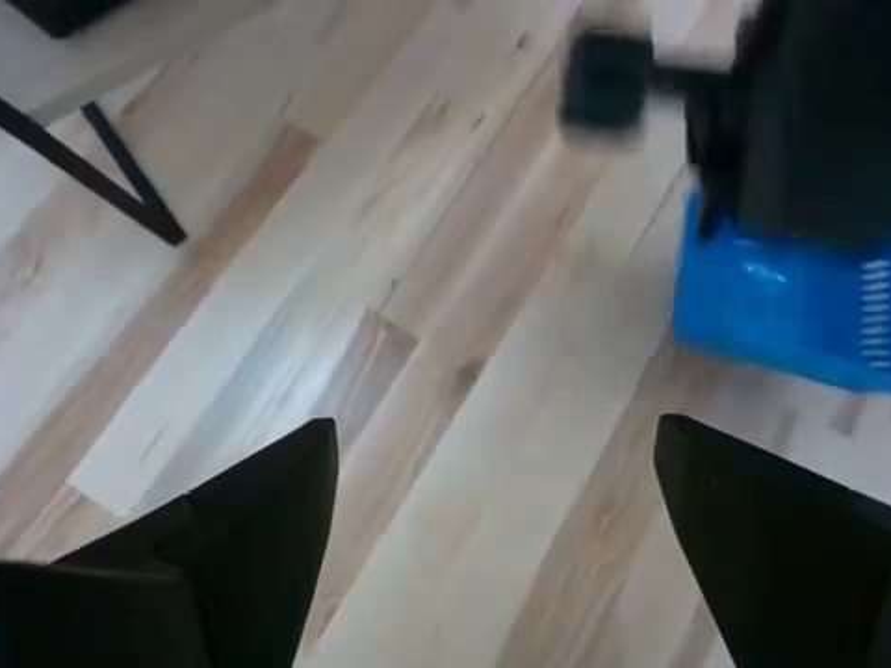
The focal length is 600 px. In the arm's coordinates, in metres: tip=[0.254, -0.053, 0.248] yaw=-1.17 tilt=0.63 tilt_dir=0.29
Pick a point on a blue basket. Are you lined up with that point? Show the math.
Blue basket: pixel (854, 323)
Going straight down, the gripper lands at: (426, 492)
Gap right in the picture: about 0.284 m
Gap up in the picture: about 0.107 m
Picture right, in the arm's axes = (cos(yaw), sin(yaw)) = (cos(-1.17), sin(-1.17)) = (0.390, -0.921)
Picture up, in the arm's axes = (-sin(yaw), cos(yaw)) = (0.921, 0.390)
Move = gap right * picture right + gap up * picture up = 0.284 * (0.390, -0.921) + 0.107 * (0.921, 0.390) = (0.209, -0.220) m
New position = tip + move = (0.254, -0.053) + (0.209, -0.220) = (0.463, -0.273) m
Length of the move = sqrt(0.209^2 + (-0.220)^2) = 0.303 m
Lined up (within 0.02 m)? 0.303 >= 0.02, so no
